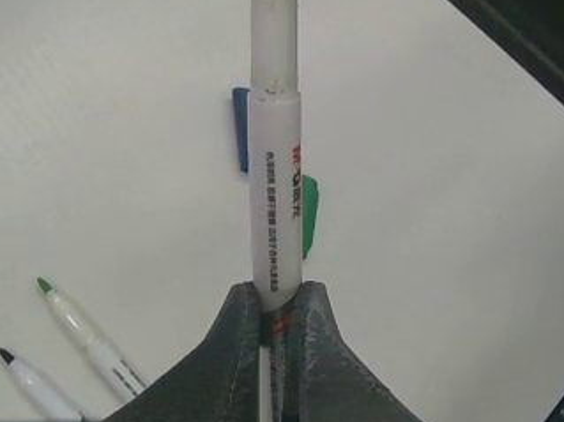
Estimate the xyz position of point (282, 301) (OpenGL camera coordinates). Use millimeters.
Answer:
(0, -18, -136)

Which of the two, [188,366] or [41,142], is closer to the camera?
[188,366]

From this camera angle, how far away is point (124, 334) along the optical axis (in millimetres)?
295

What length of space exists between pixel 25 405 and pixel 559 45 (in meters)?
0.243

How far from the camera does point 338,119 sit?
375mm

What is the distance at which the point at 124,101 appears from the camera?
0.324 m

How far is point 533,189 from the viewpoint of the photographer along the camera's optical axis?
426 millimetres

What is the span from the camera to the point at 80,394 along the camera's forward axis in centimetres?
28.1

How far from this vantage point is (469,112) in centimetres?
42.0

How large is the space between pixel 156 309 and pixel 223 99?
111 millimetres

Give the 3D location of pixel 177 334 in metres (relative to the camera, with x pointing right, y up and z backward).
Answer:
(-0.045, -0.054, -0.305)

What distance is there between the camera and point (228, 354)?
10.4 cm

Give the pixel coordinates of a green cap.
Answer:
(310,216)

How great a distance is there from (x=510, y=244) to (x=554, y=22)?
0.324 m

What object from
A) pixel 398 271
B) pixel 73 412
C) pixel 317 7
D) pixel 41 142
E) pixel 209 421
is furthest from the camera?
pixel 317 7

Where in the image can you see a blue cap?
[241, 129]

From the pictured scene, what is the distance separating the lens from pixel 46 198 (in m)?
0.297

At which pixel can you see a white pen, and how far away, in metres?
[274, 177], 0.131 metres

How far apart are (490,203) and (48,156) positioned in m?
0.250

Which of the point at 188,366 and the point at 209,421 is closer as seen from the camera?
the point at 209,421
